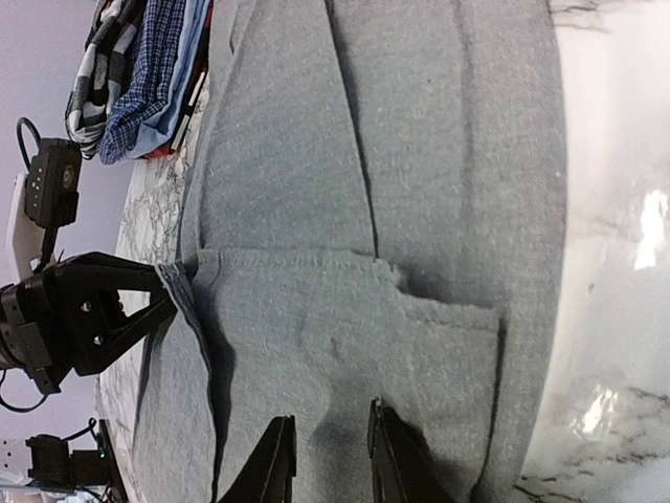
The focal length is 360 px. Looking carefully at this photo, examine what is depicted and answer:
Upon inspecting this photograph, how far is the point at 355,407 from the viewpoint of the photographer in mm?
105

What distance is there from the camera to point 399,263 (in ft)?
0.347

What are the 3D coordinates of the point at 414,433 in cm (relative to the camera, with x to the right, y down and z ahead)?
(2.4, 5.1, 8.9)

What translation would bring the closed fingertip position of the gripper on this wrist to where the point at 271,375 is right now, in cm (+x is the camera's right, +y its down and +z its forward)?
(-2.3, -0.2, 4.3)

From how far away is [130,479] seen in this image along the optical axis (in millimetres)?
340

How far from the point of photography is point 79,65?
1.602 ft

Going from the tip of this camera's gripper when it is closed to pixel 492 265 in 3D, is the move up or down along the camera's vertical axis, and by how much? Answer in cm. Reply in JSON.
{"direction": "up", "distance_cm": 4.8}

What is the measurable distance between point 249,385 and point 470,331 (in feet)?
0.332

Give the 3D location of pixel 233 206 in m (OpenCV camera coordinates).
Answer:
(-0.045, -0.020, 0.171)

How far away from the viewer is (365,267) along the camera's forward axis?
0.112 metres

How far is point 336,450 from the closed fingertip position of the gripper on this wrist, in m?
0.021

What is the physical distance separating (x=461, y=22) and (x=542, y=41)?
0.030 metres

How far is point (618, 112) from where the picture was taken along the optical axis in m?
0.063

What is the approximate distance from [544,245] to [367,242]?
0.056 metres

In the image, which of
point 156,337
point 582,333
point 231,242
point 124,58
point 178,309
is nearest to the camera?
point 582,333

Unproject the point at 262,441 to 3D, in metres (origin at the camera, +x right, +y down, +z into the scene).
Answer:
(-0.015, 0.045, 0.075)

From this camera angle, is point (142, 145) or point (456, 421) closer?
point (456, 421)

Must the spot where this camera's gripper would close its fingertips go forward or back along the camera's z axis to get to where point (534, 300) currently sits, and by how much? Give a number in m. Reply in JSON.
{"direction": "back", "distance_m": 0.019}

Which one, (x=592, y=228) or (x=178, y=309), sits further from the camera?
(x=178, y=309)

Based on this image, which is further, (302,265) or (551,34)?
(302,265)

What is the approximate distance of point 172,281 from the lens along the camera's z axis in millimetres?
192

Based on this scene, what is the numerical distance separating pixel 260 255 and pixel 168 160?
256 mm

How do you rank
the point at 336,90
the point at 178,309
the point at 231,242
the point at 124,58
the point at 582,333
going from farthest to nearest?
1. the point at 124,58
2. the point at 178,309
3. the point at 231,242
4. the point at 336,90
5. the point at 582,333

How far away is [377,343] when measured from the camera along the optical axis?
0.103m

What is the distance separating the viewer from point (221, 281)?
0.172m

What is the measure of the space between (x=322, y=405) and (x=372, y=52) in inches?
5.17

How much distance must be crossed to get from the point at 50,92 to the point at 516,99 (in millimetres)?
701
